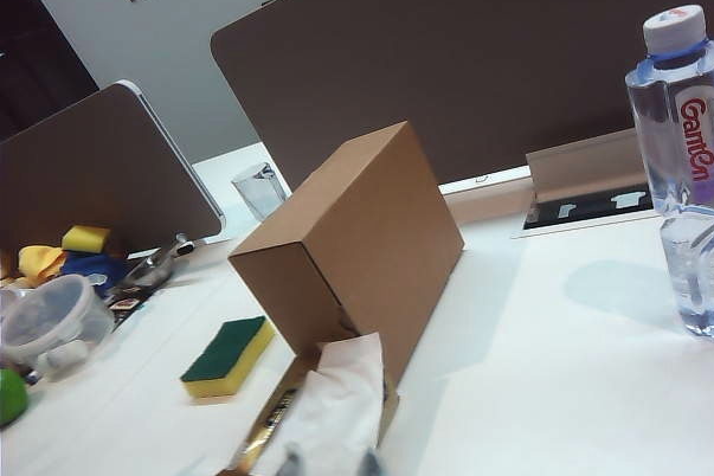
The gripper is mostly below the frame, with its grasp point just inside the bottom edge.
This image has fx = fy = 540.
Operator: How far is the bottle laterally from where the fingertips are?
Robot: 19.4 cm right
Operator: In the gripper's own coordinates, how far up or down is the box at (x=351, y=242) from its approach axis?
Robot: 16.2 cm down
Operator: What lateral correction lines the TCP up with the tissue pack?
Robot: 4.9 cm left
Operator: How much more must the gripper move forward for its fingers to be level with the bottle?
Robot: ~24.7 cm
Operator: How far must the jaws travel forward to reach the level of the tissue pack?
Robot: ~21.2 cm
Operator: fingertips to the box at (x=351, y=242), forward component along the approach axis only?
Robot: ~34.2 cm
